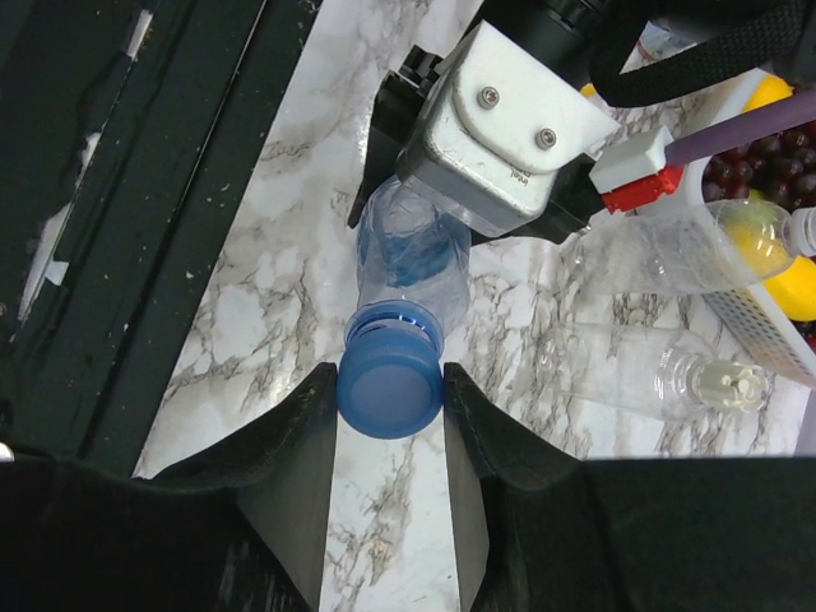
If this photo were cut into a left photo and a right photo, which one, left or right, would the bottle seen at (664,375) mostly be missing from?
Answer: Left
When swapping the bottle seen at (664,375) and the plain blue cap seen at (389,381), which object travels toward the left of the frame: the bottle seen at (664,375) or the plain blue cap seen at (389,381)?
Answer: The bottle
Would the bottle seen at (664,375) take up less of the picture if it were relocated to the plain blue cap seen at (389,381)'s position?
Answer: No
Someone ordered these by distance from the lens, farthest first: the plain blue cap seen at (389,381), then the bottle seen at (664,375). Is that correct or wrong?
Answer: Wrong
